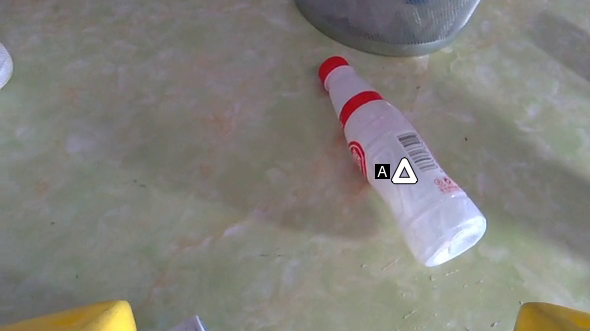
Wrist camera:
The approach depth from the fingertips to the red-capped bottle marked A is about eighteen centimetres.
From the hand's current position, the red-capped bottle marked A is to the right.
